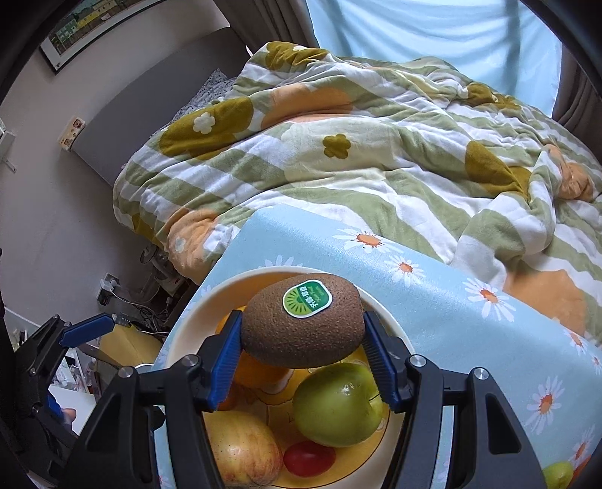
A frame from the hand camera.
### Point (351, 217) and point (269, 113): which one is nearer to the camera? Tell me briefly.
The nearer one is point (351, 217).

### Point (176, 343) and point (303, 119): which one is nearer to the camera? Tell me briefly.
The nearer one is point (176, 343).

### Point (258, 82) and point (288, 381): which one is nearer to the camera? Tell me briefly.
The nearer one is point (288, 381).

### What's the camera depth reading for point (296, 385)? Tell me briefly.
I'd estimate 0.154 m.

### Q: distance between point (176, 343) and point (351, 217)? Tell me briefly.
Straight line: 0.304 m.

